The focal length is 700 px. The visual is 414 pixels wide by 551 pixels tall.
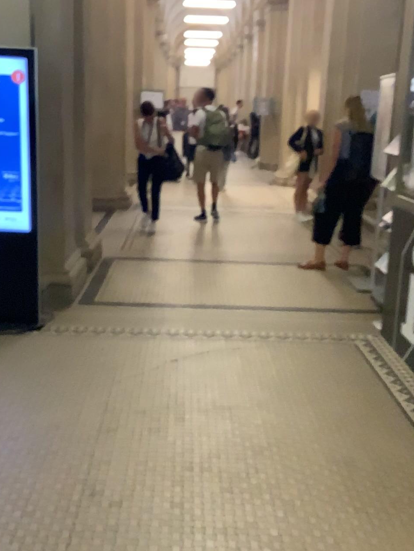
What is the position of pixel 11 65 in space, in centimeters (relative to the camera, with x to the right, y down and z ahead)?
(-125, -134, 443)

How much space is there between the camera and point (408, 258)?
4.18 meters

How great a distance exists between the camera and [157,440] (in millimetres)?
3209

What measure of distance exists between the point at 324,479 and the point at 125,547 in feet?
3.00

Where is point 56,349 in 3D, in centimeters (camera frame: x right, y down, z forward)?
(-93, 45, 433)

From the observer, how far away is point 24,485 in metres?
2.79

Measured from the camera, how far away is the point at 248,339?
15.1 ft

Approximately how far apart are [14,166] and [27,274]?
71cm

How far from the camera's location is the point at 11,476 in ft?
9.37

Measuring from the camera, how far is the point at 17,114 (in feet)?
14.8

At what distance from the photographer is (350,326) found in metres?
4.94

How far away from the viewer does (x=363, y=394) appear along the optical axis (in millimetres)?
3812

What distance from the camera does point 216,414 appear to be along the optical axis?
350 cm

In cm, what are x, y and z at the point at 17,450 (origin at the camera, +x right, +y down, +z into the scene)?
(-82, 76, 306)
